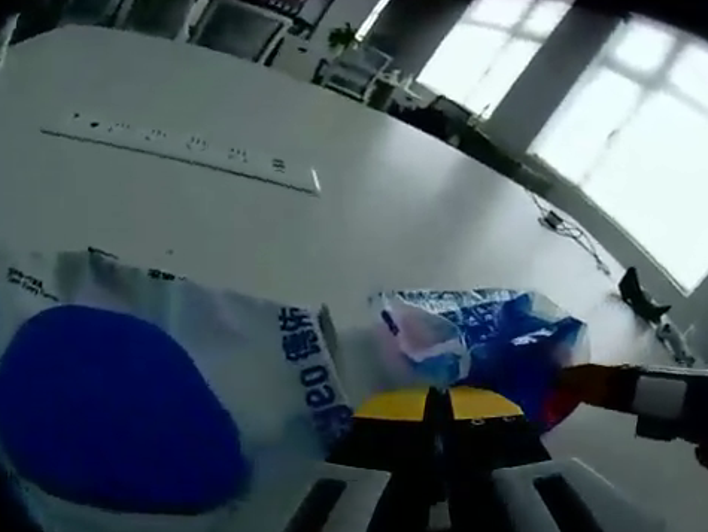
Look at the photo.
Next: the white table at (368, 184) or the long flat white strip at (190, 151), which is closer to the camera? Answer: That's the long flat white strip.
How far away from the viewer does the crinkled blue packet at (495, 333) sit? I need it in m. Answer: 0.149 meters from the camera.
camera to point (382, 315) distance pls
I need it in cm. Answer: I'd estimate 15.1 centimeters.
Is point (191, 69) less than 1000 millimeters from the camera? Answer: yes
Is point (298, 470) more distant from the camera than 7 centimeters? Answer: yes
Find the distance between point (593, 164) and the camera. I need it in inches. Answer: Depth: 66.9 inches.
